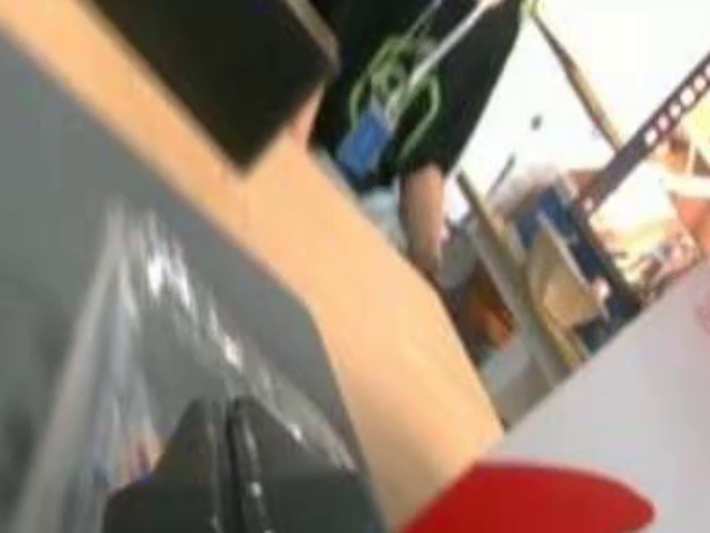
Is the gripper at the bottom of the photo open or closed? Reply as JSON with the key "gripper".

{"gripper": "closed"}

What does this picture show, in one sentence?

It is a tilted, blurry view of an indoor workspace, with a dark gripper over a grey surface, a clear plastic-looking item, a red object, and a person in a dark shirt in the background.

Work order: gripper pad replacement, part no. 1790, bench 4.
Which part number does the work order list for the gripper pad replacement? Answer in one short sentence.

The work order lists part number 1790.

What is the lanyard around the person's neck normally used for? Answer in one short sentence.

It is normally used to hang a badge or card around the neck.

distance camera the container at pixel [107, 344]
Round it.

Roughly 29 centimetres.

